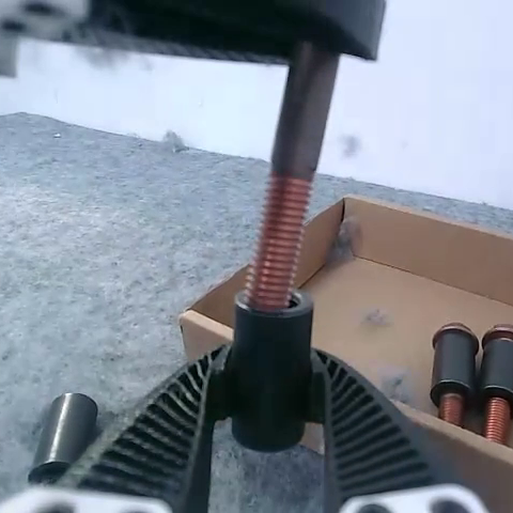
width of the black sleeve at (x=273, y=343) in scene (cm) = 2.0
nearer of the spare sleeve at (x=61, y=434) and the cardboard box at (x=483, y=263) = spare sleeve
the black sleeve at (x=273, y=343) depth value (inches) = 4.2
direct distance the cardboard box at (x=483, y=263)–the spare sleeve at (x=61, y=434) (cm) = 21.8
